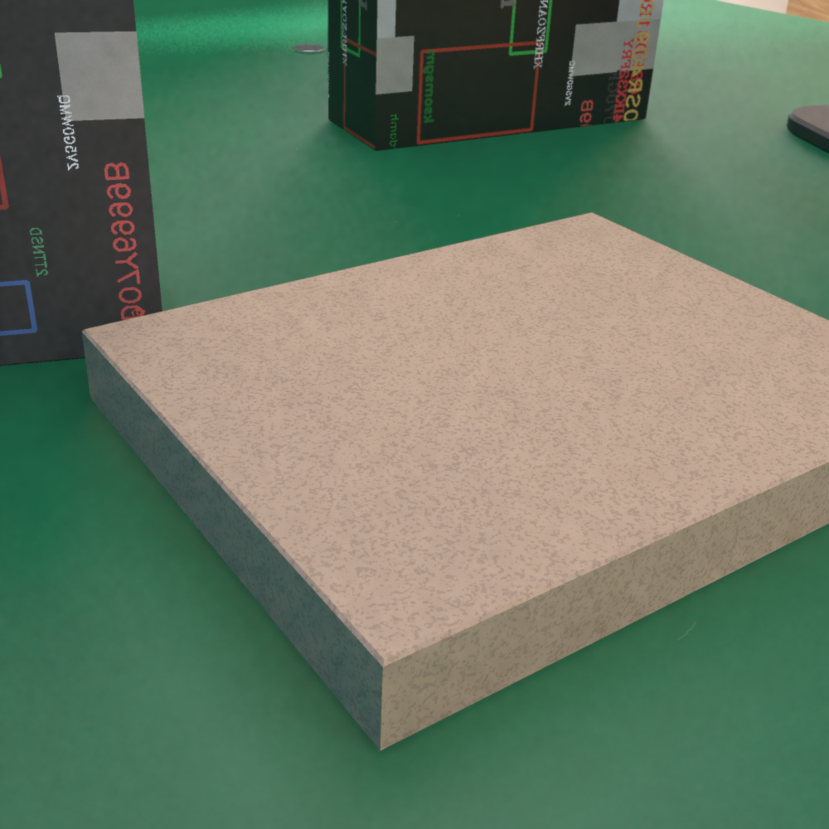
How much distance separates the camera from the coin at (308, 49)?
Roughly 28.2in.
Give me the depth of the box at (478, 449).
The camera is 10.1in from the box at (478, 449).
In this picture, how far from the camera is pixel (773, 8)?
Looks like 159.1in.
